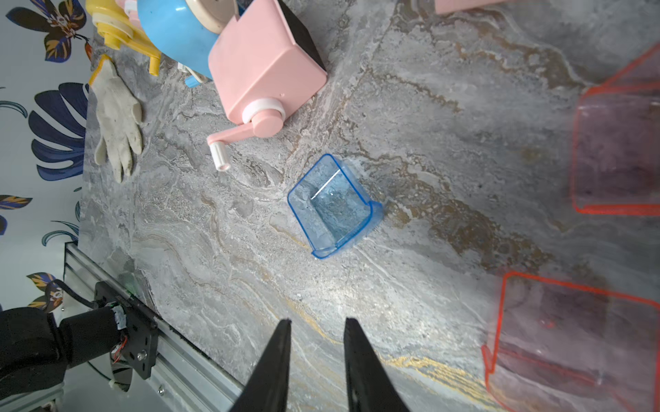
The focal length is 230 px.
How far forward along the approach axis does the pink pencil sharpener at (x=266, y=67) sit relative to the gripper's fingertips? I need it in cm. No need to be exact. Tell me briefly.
Something like 12 centimetres.

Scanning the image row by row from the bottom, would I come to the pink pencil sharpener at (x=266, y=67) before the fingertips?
No.

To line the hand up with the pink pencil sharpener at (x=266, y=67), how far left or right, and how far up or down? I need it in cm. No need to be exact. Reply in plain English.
4 centimetres to the left and 9 centimetres up in the gripper frame.

